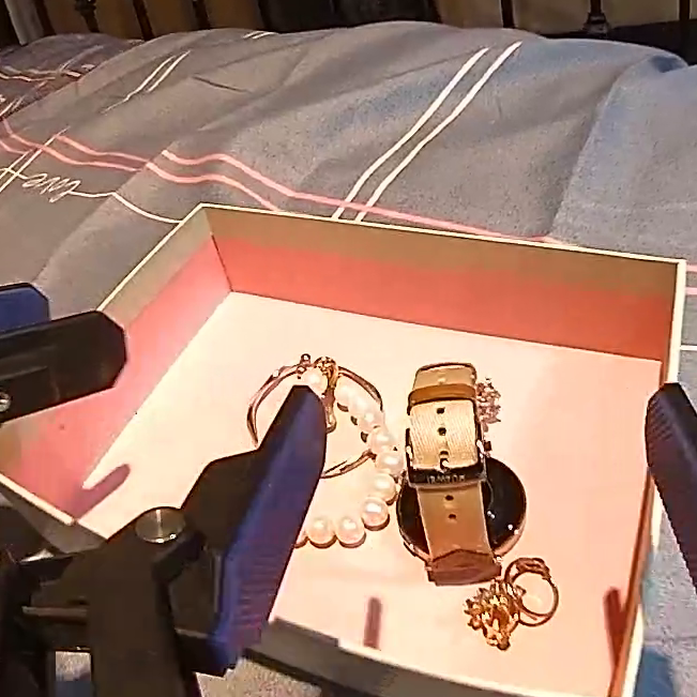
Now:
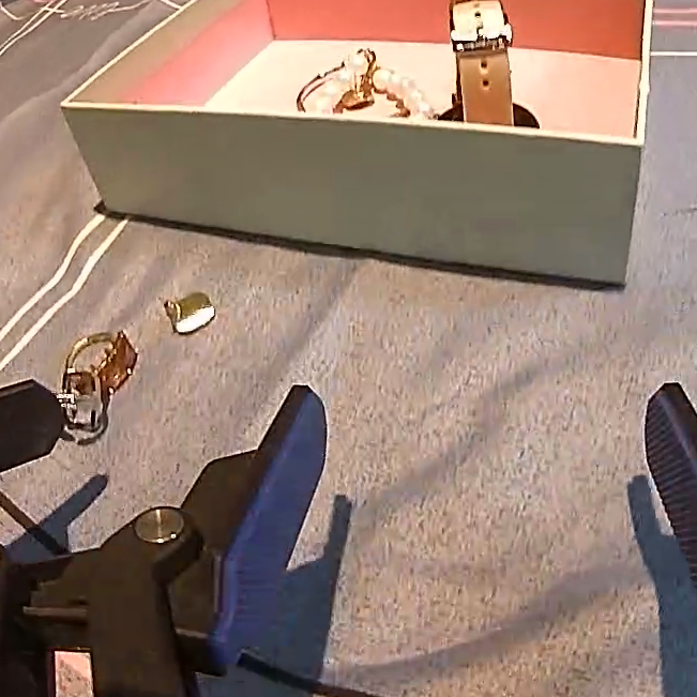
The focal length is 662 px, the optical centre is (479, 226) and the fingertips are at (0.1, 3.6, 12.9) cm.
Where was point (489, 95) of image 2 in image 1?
[457, 526]
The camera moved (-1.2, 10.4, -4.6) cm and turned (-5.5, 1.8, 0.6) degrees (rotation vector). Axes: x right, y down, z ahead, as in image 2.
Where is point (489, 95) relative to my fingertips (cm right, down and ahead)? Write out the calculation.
Match in image 1: (457, 526)
Lens distortion: significant, but it mostly cancels in the depth
With the camera's turn undone = (457, 526) rotated by (5.5, -1.8, -0.6) degrees = (440, 453)
Disparity in y = 453 - 95 = 358 px
Pixels from centre = 453 - 226 = 227 px
Depth = (focal length × move down - pixels from centre × move ahead) / disparity = (662 × 10.4 - 227 × (-4.6)) / 358 = (6884.8 - (-1044.2)) / 358 = 7929 / 358 = 22.1 cm
Right of the camera = (x - centre x) × depth / focal length = (489 - 479) × 22.1 / 662 = 0.3 cm
Down from the camera = (y - centre y) × depth / focal length = (95 - 226) × 22.1 / 662 = -4.4 cm
Offset = (right, down, depth) - fingertips = (0.3, -4.4, 22.1) - (0.1, 3.6, 12.9) = (0.2, -8.0, 9.2) cm
Would closing now pinch that exact spot? no
